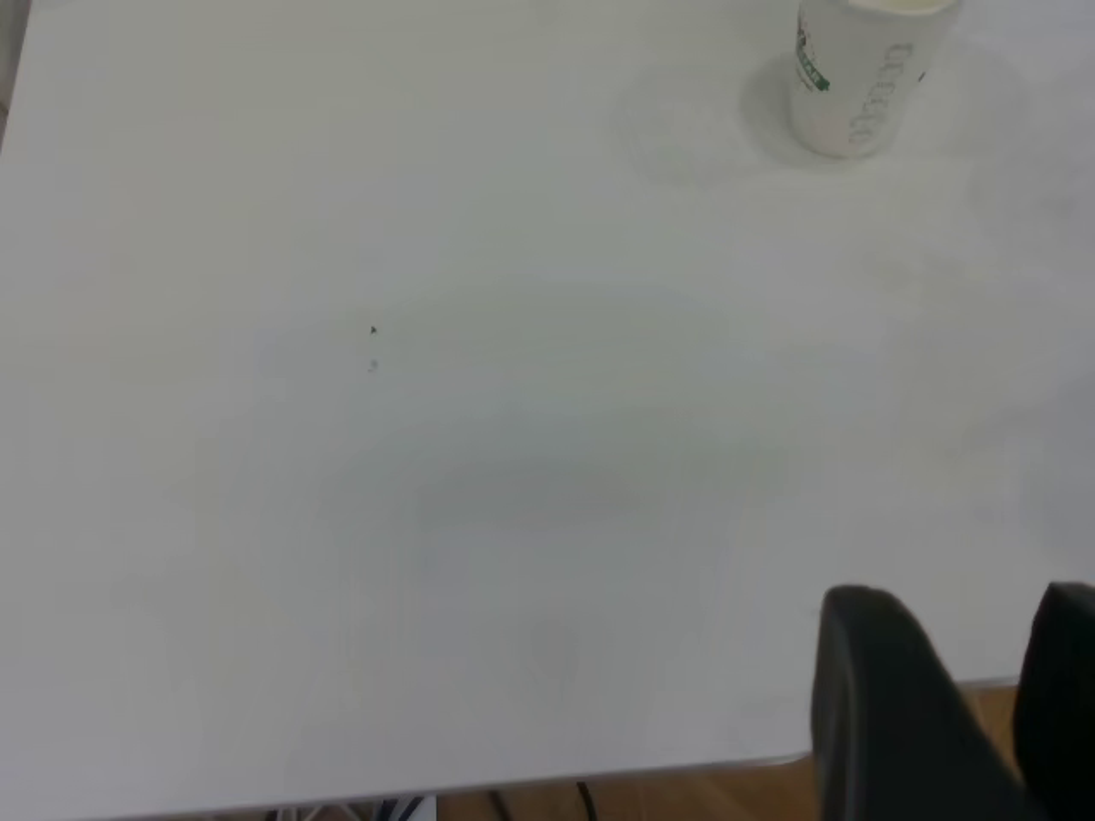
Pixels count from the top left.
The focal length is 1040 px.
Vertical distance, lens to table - 47.9 centimeters
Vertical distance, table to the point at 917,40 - 10.7 centimeters
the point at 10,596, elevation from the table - 0.0 centimeters
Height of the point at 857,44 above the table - 10.0 centimeters
